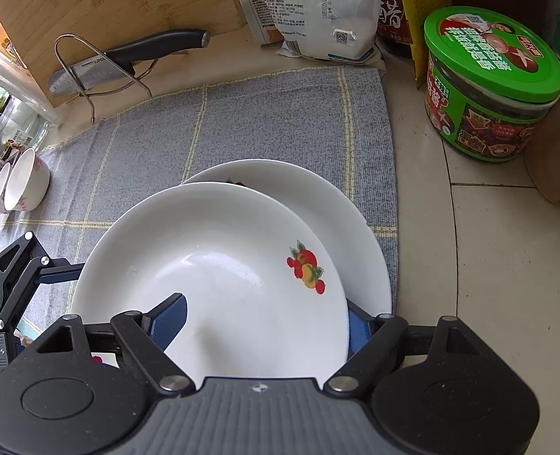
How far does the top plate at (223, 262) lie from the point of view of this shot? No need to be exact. 158mm
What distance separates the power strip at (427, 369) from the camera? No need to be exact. I can't spot any power strip.
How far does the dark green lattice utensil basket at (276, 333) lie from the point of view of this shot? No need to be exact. I can't find the dark green lattice utensil basket in this picture.
